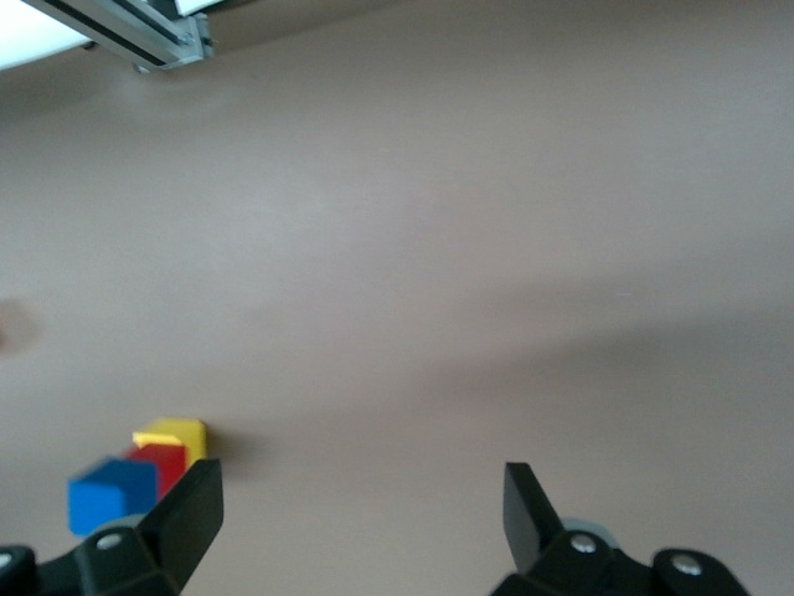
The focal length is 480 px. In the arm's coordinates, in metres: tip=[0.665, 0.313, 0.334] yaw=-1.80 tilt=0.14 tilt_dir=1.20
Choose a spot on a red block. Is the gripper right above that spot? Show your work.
Red block: at (161, 462)
Going straight down, the gripper lands at: (431, 326)
Error right in the image ≈ -0.256 m
Error up in the image ≈ -0.125 m
Image right, in the arm's axes = (cos(yaw), sin(yaw)) = (cos(-1.80), sin(-1.80)) = (-0.227, -0.974)
Image up, in the arm's axes = (-sin(yaw), cos(yaw)) = (0.974, -0.227)
Move = error right × image right + error up × image up = -0.256 × (-0.227, -0.974) + (-0.125) × (0.974, -0.227) = (-0.064, 0.278) m
Target = tip + move = (0.665, 0.313) + (-0.064, 0.278) = (0.601, 0.591) m
Length of the move = √((-0.064)² + 0.278²) = 0.285 m
Lined up (within 0.02 m)? 0.285 ≥ 0.02, so no
